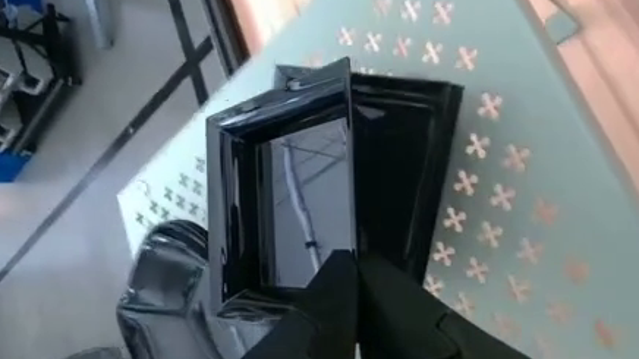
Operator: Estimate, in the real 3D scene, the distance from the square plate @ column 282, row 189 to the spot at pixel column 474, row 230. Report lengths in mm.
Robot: 57 mm
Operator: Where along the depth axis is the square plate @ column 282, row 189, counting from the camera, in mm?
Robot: 144 mm
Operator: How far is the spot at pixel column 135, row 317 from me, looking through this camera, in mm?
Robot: 224 mm
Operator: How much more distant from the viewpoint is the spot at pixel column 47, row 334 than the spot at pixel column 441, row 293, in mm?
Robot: 2906 mm
